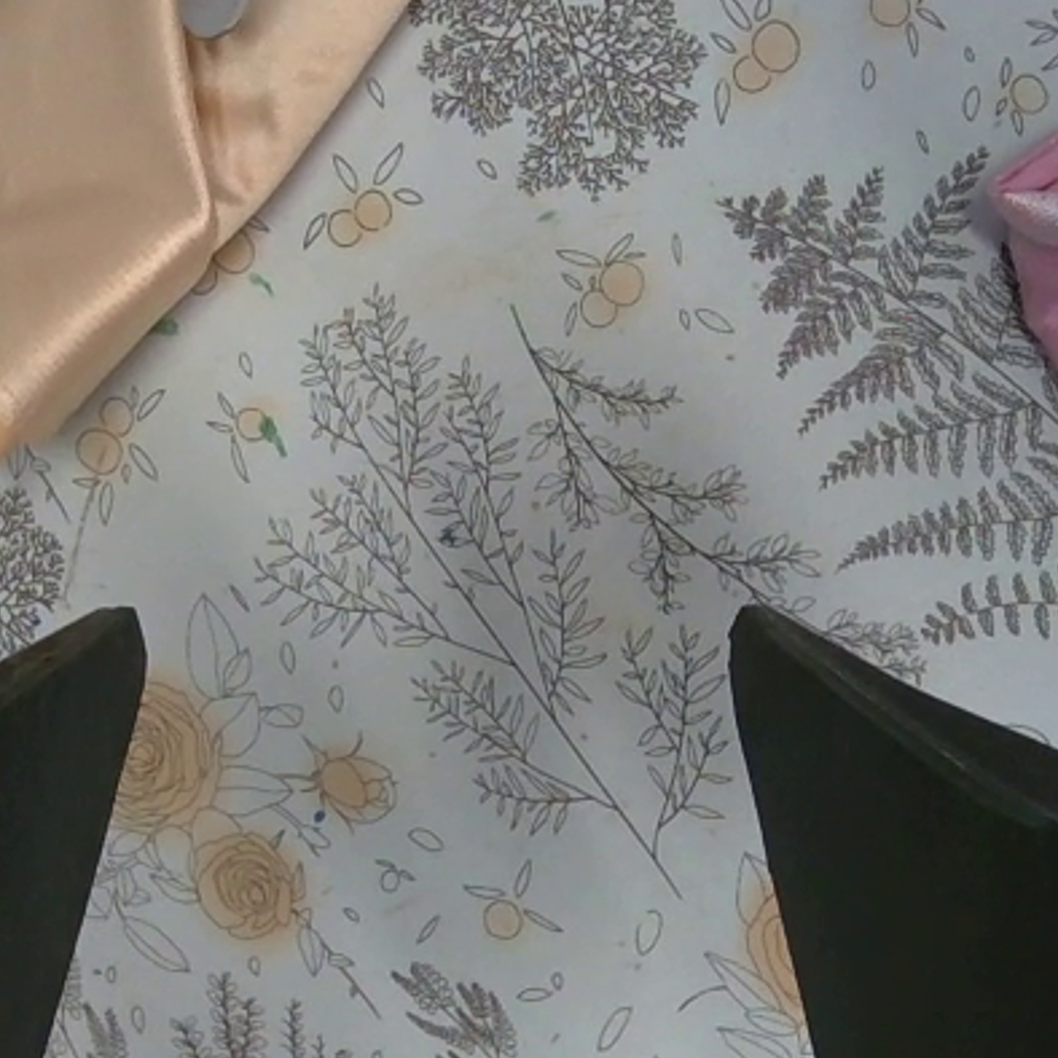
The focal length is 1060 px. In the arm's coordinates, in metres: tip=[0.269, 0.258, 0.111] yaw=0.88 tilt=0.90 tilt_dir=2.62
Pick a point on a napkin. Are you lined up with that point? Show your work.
Napkin: pixel (84, 151)
Where the gripper would land, going straight down: (527, 583)
Offset right in the image ≈ -0.097 m
Offset up in the image ≈ 0.098 m
Image right, in the arm's axes = (cos(yaw), sin(yaw)) = (cos(0.88), sin(0.88)) = (0.637, 0.771)
Image up, in the arm's axes = (-sin(yaw), cos(yaw)) = (-0.771, 0.637)
Move = offset right × image right + offset up × image up = -0.097 × (0.637, 0.771) + 0.098 × (-0.771, 0.637) = (-0.137, -0.012) m
Goal = tip + move = (0.269, 0.258) + (-0.137, -0.012) = (0.132, 0.246) m
Distance to move = √((-0.137)² + (-0.012)²) = 0.138 m
Lined up (within 0.02 m)? 0.138 ≥ 0.02, so no
